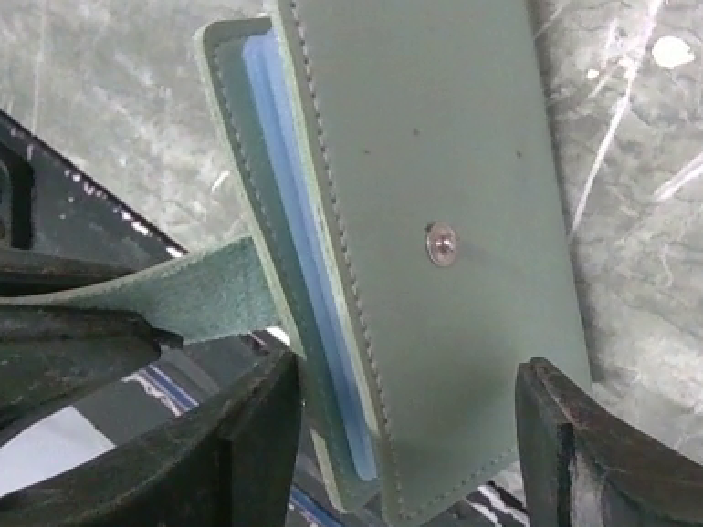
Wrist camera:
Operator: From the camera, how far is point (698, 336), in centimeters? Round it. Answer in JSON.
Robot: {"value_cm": 16}
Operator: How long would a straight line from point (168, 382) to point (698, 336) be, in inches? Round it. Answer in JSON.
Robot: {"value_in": 8}
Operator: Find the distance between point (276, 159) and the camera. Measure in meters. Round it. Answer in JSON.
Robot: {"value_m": 0.14}
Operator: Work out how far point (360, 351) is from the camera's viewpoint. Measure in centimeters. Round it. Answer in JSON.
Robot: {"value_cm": 13}
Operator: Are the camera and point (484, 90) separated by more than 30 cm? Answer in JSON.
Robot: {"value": false}
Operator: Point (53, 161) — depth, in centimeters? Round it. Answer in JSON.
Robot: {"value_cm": 31}
